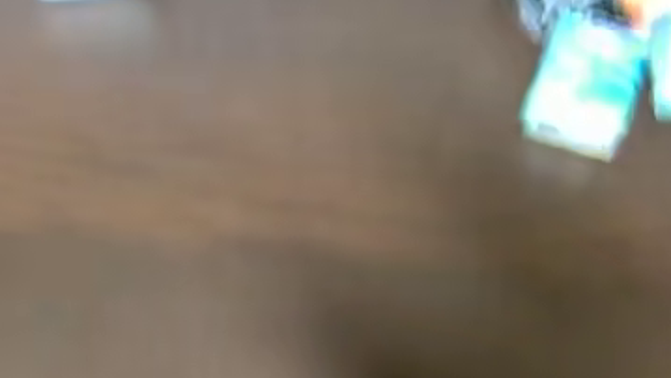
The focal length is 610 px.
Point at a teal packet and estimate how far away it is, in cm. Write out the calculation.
Position in the image: (582, 98)
Endpoints: (539, 70), (635, 99)
Apparent span = sqrt((635 - 539)**2 + (99 - 70)**2) = 100 px
Actual span ~ 5.3 cm
Depth = focal length * actual span / apparent span = 610 * 5.3 / 100 = 32.3 cm
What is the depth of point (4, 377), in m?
0.31
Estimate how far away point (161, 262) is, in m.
0.33
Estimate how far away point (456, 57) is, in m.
0.39
